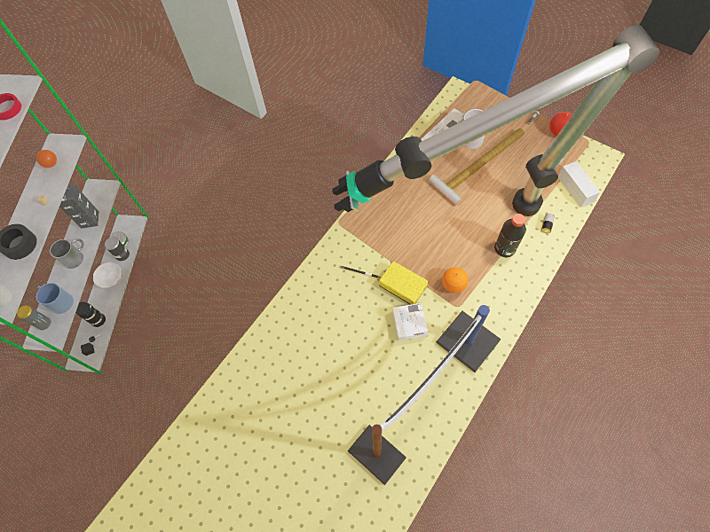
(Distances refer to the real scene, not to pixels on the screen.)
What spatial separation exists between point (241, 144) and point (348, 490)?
2.039 m

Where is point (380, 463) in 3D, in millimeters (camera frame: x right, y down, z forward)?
(57, 445, 1175)

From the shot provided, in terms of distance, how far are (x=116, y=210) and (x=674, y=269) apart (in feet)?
8.698

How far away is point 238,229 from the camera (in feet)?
8.279

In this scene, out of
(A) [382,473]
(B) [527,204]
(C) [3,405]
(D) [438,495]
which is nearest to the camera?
(A) [382,473]

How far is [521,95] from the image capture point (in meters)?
1.028

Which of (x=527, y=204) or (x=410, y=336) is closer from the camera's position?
(x=410, y=336)

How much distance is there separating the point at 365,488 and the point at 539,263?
0.725m

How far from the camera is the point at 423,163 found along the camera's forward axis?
1047mm

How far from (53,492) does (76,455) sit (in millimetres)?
149

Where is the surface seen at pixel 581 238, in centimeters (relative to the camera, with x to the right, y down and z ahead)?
(105.8, -13.0, 243.2)

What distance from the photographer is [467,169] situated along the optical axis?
1504 millimetres

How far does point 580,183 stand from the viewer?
143.9 centimetres

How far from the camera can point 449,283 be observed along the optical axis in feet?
4.333

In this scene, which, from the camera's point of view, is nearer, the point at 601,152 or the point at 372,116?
the point at 601,152

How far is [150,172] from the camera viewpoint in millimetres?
2694

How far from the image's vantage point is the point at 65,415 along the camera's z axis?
2.158 meters

